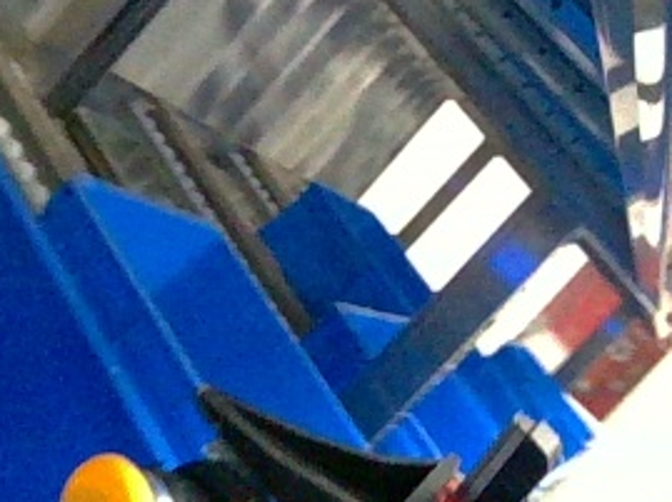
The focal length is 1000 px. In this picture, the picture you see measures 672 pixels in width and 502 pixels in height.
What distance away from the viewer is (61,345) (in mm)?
624

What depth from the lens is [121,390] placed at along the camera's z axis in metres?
0.610

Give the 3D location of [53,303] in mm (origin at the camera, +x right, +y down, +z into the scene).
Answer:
(-181, 33, 631)

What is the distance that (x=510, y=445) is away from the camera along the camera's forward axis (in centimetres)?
30.4

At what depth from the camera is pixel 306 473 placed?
0.330 meters

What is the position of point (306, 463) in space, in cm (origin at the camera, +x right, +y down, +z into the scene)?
(-1.1, 6.9, 33.8)

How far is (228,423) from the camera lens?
349 millimetres

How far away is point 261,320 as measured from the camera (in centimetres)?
103.6

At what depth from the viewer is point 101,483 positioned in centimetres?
30.7

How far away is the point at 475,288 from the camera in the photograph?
1082 millimetres

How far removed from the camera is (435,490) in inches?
12.34
